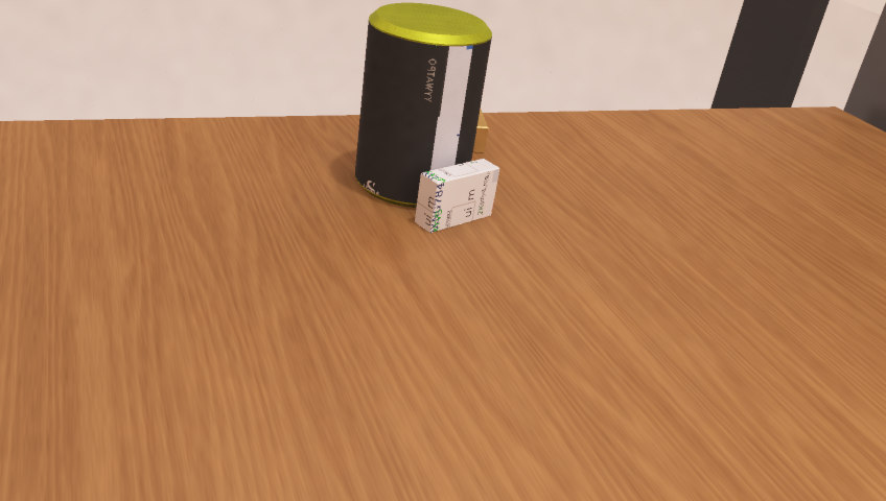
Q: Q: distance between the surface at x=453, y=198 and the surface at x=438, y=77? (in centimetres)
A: 7.1
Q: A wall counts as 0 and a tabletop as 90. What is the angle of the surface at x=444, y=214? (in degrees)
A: 0
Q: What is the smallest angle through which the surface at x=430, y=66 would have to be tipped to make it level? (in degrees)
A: 90
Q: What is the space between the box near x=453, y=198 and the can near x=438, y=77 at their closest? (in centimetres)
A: 0.6
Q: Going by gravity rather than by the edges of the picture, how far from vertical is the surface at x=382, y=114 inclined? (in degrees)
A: 0
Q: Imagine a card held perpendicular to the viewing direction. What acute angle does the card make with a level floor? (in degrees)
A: 60
